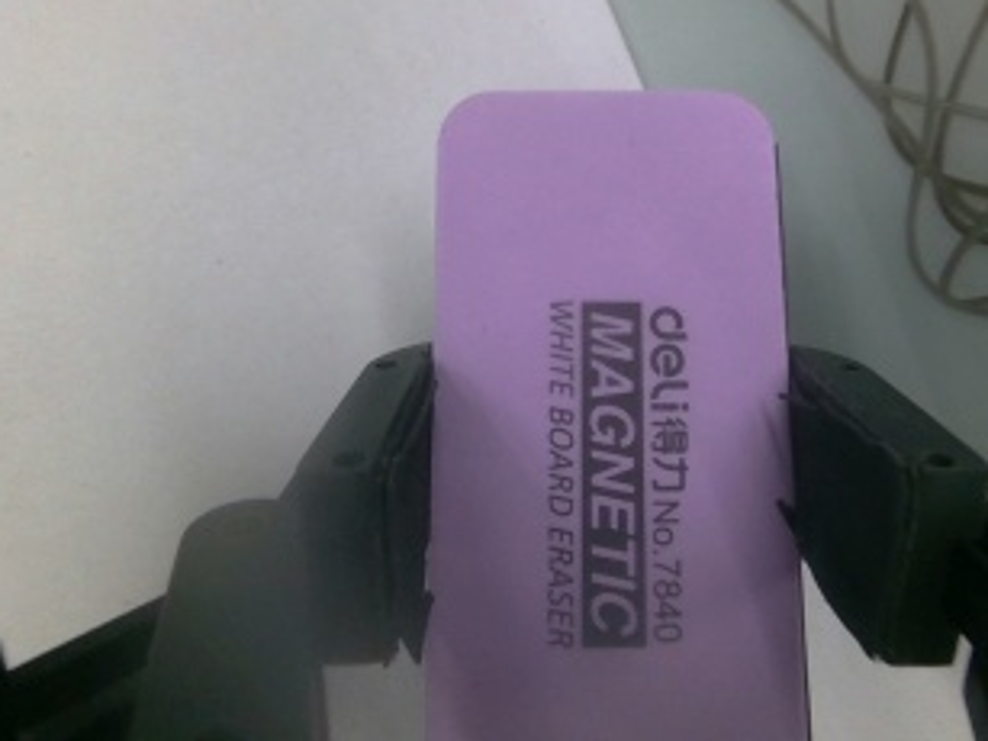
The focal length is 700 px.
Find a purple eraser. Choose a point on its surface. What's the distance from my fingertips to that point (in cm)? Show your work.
Where the fingertips would meet: at (601, 394), depth ~ 11.2 cm
Purple eraser: at (616, 623), depth ~ 7.8 cm
Ahead = object depth - fingertip depth = 7.8 - 11.2 = -3.4 cm
Right of the fingertips ~ -0.1 cm
Down from the fingertips ~ 2.4 cm
Straight-line distance = sqrt(ahead**2 + right**2 + down**2) = sqrt((-3.4)**2 + (-0.1)**2 + 2.4**2) = 4.2 cm
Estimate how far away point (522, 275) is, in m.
0.087
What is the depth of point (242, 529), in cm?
6.5
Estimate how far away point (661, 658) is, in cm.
7.8
